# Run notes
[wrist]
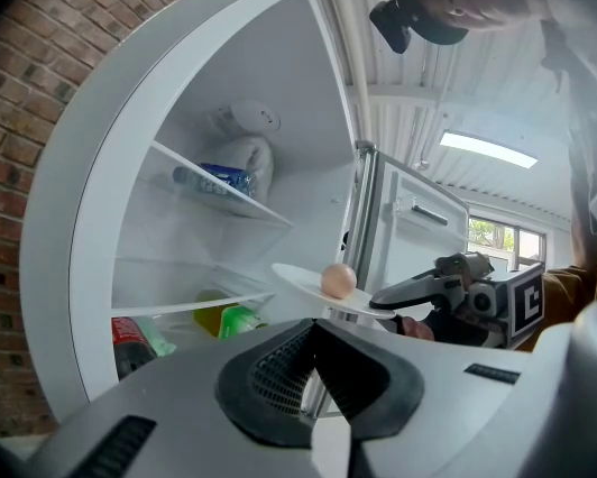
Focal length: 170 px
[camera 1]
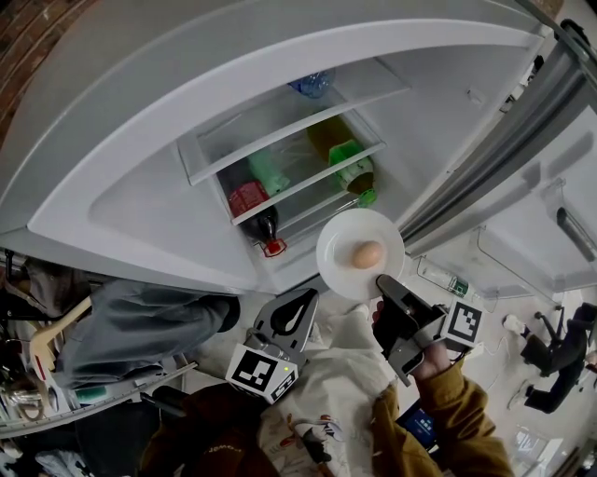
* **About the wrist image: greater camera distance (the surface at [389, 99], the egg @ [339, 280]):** The surface at [389, 99]
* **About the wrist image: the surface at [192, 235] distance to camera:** 50 centimetres
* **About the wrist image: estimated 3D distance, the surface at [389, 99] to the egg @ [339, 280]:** 199 centimetres
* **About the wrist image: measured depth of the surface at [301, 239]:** 47 centimetres
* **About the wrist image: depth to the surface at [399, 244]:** 41 centimetres
